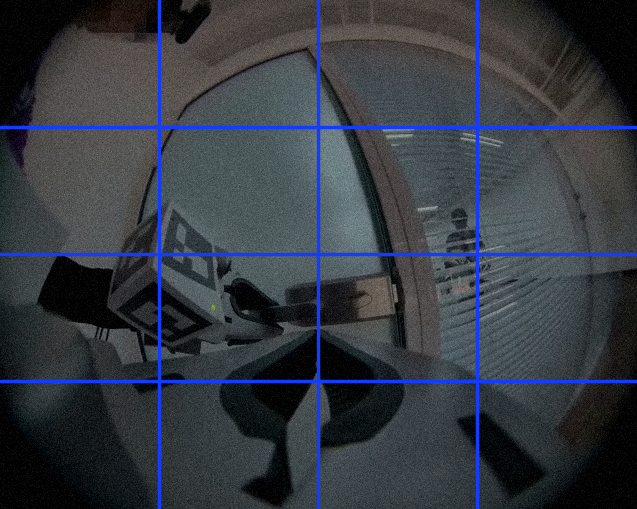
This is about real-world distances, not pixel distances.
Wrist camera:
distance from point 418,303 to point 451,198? Roughly 21.4 centimetres in a straight line.
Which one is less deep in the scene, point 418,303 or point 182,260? Point 182,260 sits closer.
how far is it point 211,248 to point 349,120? roughly 38.8 centimetres
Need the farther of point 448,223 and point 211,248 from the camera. Point 448,223, I'd say.
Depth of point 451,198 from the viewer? That's 22.5 centimetres.
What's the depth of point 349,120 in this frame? Close to 28.0 centimetres.
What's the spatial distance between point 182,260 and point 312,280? Straight line: 19.8 centimetres.
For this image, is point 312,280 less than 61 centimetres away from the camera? yes
